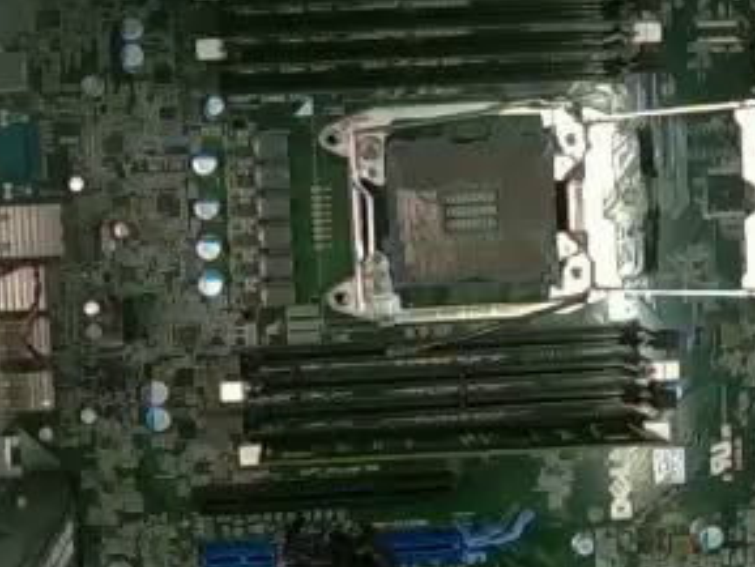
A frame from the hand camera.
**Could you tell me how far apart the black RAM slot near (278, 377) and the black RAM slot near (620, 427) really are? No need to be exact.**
~12 centimeters

